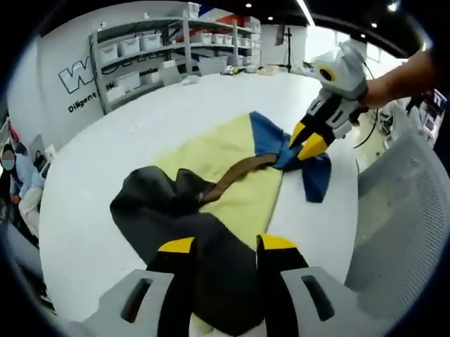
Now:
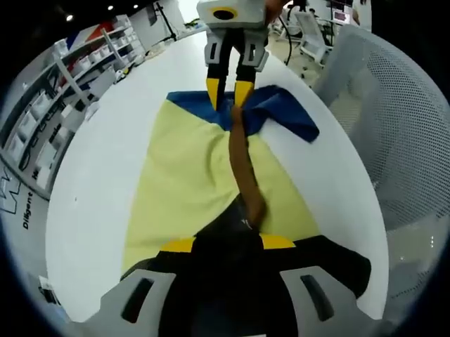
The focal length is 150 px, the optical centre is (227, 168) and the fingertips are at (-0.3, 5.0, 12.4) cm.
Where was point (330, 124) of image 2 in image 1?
[338, 202]
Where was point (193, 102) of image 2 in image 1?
[261, 126]
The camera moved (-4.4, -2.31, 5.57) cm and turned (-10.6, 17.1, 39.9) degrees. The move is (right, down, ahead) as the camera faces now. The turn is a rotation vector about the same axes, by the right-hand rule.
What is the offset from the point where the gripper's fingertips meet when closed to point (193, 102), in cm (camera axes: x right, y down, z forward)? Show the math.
Same point in image 1: (261, 126)
Lens distortion: too large to triangulate
Estimated depth ≈ 22.5 cm
Right of the camera ≈ -5.6 cm
Down from the camera ≈ -10.9 cm
Offset = (right, down, depth) − fingertips = (-5.6, -10.9, 22.5) − (-0.3, 5.0, 12.4) = (-5.3, -15.9, 10.1) cm
Between the fingers? no
